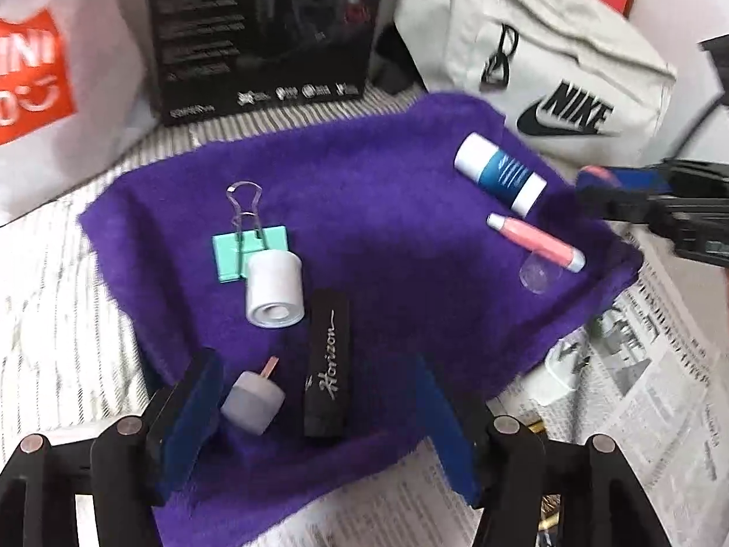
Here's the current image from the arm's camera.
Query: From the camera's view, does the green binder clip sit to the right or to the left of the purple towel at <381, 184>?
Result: left
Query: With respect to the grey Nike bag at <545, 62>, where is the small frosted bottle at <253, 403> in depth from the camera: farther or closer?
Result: closer
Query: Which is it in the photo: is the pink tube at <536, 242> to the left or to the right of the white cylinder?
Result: right
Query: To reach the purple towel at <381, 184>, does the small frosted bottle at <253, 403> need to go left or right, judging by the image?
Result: right
